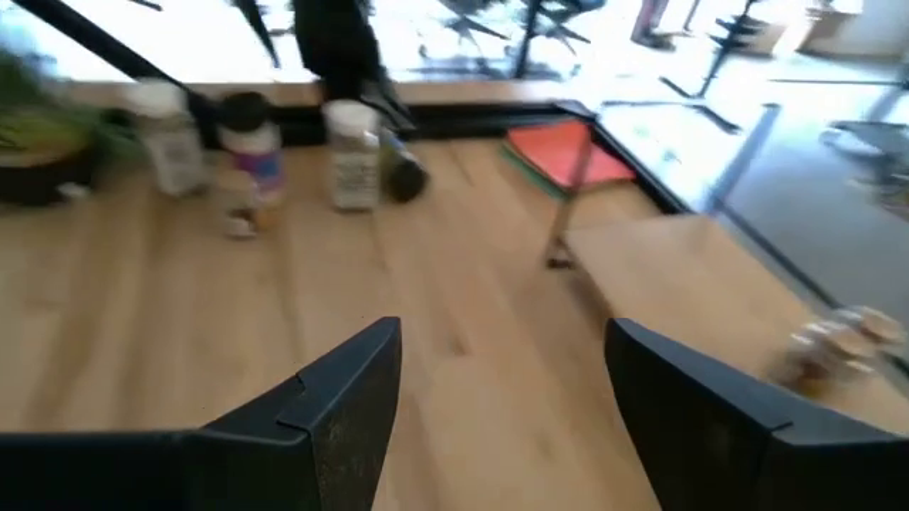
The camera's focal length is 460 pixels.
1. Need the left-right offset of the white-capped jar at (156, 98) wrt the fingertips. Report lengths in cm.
For the white-capped jar at (156, 98): 28.8 cm to the left.
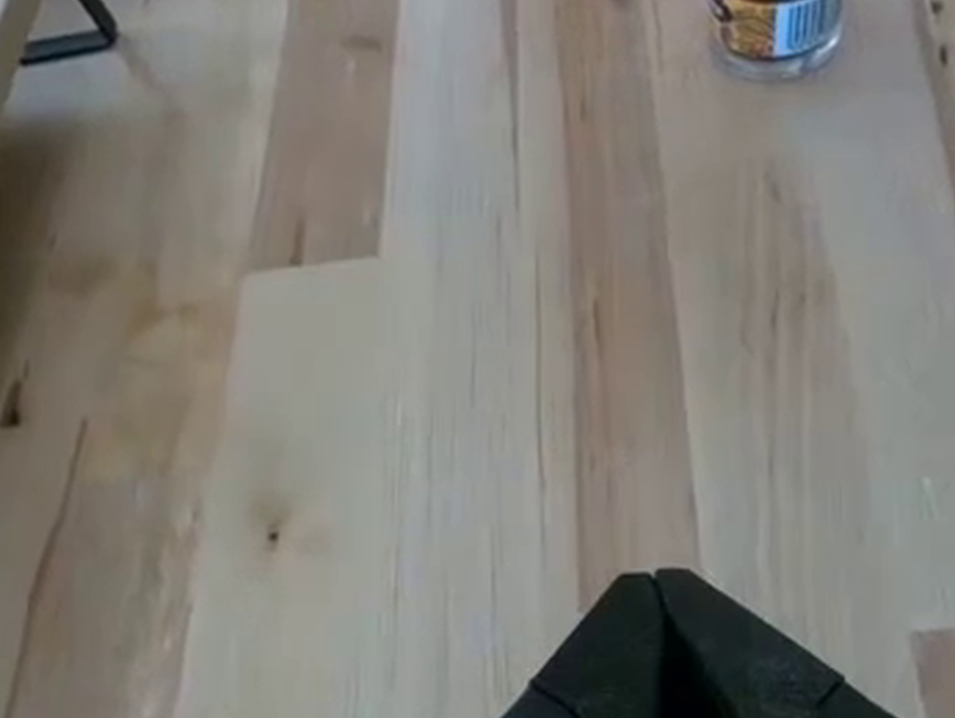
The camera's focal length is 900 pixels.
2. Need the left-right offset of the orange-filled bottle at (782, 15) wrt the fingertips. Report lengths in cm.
For the orange-filled bottle at (782, 15): 5.2 cm to the right.
